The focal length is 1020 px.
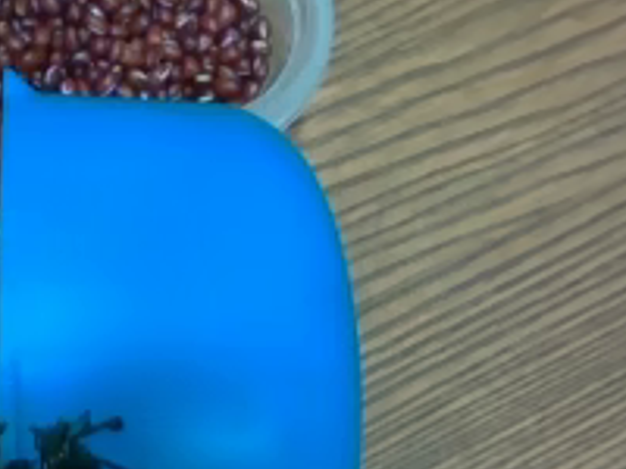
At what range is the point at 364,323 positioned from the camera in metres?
0.353

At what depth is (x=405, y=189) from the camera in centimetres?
36.7

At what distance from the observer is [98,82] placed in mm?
300

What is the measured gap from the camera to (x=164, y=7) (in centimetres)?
31.0

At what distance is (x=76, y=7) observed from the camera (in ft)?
0.989

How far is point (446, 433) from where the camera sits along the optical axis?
353mm

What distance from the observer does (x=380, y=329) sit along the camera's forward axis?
1.162 ft

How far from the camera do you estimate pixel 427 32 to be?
1.256 feet
